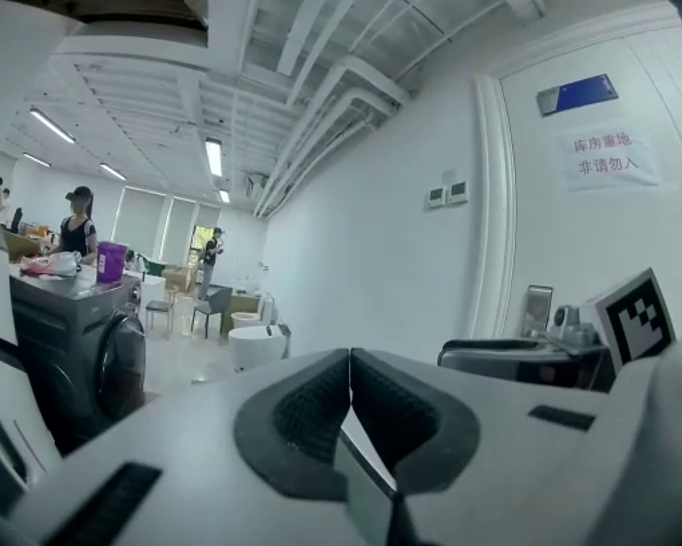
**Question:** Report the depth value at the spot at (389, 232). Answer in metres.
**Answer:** 1.053 metres

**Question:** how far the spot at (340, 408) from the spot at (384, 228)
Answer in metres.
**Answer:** 1.075 metres

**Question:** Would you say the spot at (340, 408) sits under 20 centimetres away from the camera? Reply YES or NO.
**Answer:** YES

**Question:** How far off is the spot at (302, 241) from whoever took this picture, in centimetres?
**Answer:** 232.9 centimetres

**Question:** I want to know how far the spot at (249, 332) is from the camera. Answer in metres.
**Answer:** 2.101 metres

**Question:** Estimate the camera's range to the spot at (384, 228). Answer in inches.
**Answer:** 43.0 inches

